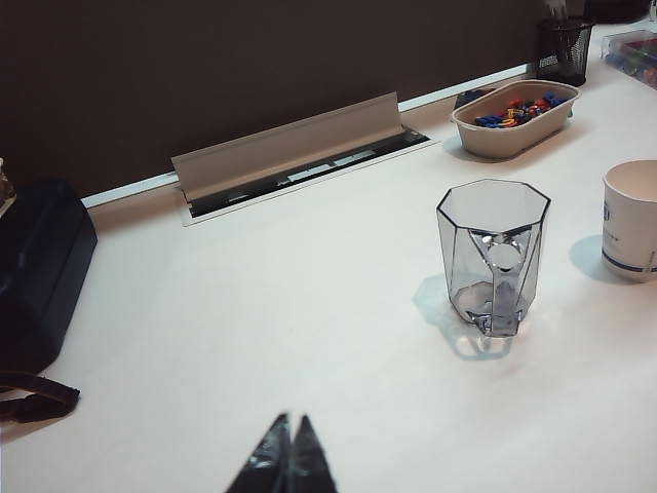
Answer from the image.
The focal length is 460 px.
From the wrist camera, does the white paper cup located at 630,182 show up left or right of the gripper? Right, no doubt.
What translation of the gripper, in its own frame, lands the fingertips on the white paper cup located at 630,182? You'd move 26.1 centimeters to the right, 6.8 centimeters down and 32.1 centimeters forward.
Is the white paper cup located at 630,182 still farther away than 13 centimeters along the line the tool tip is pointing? Yes.
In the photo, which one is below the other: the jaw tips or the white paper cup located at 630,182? In the photo, the jaw tips are below the white paper cup located at 630,182.
